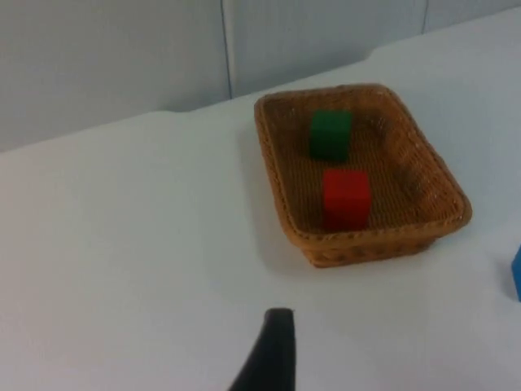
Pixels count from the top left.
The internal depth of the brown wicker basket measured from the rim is 5.6 centimetres.
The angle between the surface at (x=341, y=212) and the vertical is 1°.
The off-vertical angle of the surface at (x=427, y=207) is 20°.
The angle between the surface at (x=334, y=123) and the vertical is 89°.
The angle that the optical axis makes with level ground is 42°.
